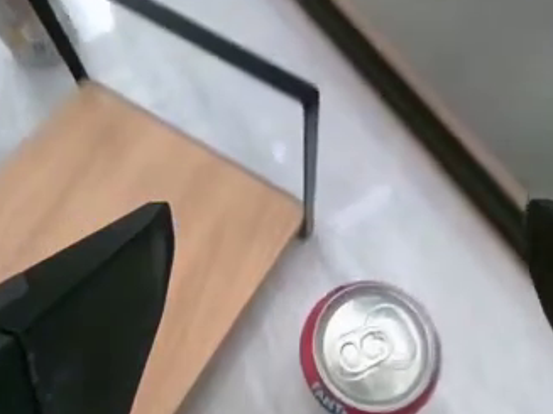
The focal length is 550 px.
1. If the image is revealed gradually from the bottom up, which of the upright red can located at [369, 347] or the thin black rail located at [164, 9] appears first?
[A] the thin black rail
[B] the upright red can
B
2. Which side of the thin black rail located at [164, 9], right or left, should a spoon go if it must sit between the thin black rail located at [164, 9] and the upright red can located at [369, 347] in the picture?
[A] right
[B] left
A
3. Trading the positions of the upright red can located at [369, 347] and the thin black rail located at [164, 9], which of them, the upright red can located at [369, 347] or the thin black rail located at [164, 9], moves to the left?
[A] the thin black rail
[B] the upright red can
B
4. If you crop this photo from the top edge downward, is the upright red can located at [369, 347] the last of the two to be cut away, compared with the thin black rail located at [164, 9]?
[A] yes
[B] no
A
